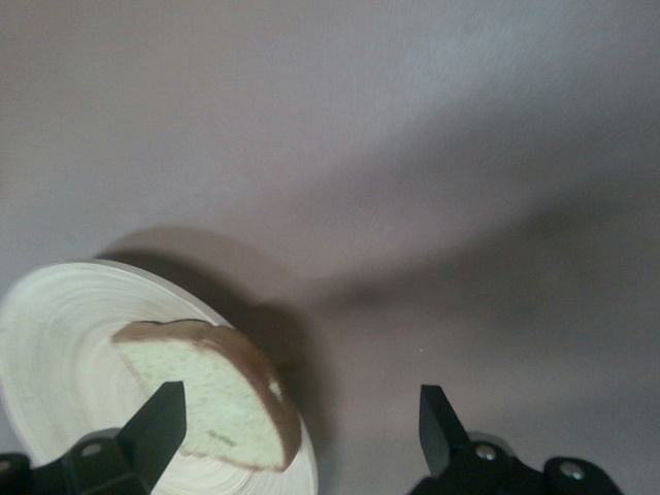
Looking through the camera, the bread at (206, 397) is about 258 mm away.
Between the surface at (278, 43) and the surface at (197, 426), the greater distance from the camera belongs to the surface at (197, 426).
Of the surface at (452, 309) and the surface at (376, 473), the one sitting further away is the surface at (376, 473).
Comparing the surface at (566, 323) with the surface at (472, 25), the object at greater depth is the surface at (566, 323).
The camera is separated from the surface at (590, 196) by 192 mm.
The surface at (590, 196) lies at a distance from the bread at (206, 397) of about 249 mm.
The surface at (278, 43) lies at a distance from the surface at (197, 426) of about 255 mm.
